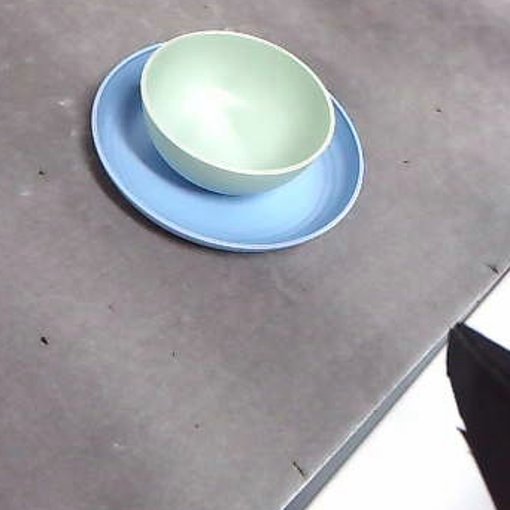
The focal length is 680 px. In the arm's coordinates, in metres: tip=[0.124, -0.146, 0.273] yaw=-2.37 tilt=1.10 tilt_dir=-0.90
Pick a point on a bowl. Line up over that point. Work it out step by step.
Bowl: pixel (237, 109)
Going straight down, the gripper lands: below the picture
Gap right in the picture ≈ 0.060 m
Gap up in the picture ≈ 0.330 m
Picture right, in the arm's axes = (cos(yaw), sin(yaw)) = (cos(-2.37), sin(-2.37)) = (-0.717, -0.697)
Picture up, in the arm's axes = (-sin(yaw), cos(yaw)) = (0.697, -0.717)
Move = gap right × picture right + gap up × picture up = 0.060 × (-0.717, -0.697) + 0.330 × (0.697, -0.717) = (0.187, -0.278) m
New position = tip + move = (0.124, -0.146) + (0.187, -0.278) = (0.311, -0.424) m
Distance to move = √(0.187² + (-0.278)²) = 0.335 m
Lined up already (within 0.02 m)? 0.335 ≥ 0.02, so no
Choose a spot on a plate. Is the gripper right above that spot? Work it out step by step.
Plate: pixel (316, 199)
Going straight down, the gripper lands: below the picture
Gap right in the picture ≈ 0.118 m
Gap up in the picture ≈ 0.256 m
Picture right, in the arm's axes = (cos(yaw), sin(yaw)) = (cos(-2.37), sin(-2.37)) = (-0.717, -0.697)
Picture up, in the arm's axes = (-sin(yaw), cos(yaw)) = (0.697, -0.717)
Move = gap right × picture right + gap up × picture up = 0.118 × (-0.717, -0.697) + 0.256 × (0.697, -0.717) = (0.094, -0.266) m
New position = tip + move = (0.124, -0.146) + (0.094, -0.266) = (0.218, -0.412) m
Distance to move = √(0.094² + (-0.266)²) = 0.282 m
Lined up (within 0.02 m)? 0.282 ≥ 0.02, so no
